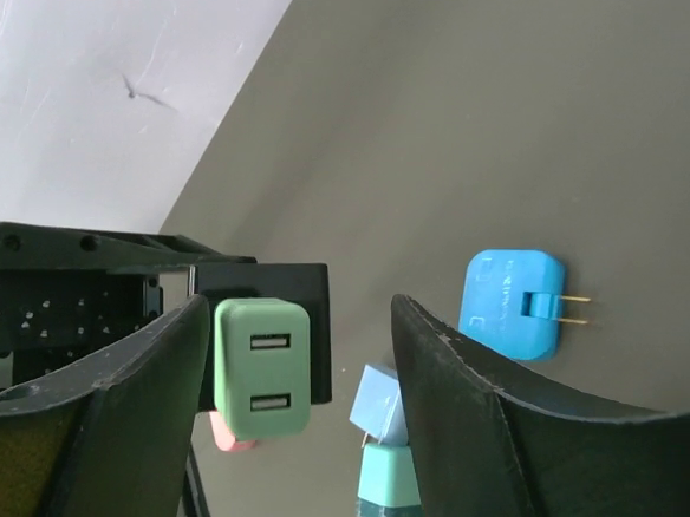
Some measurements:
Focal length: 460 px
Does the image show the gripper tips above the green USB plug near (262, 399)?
Yes
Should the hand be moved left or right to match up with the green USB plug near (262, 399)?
Left
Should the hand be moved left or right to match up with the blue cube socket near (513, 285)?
Right
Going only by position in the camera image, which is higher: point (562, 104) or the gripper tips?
Point (562, 104)
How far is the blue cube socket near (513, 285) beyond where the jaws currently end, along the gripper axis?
0.076 metres
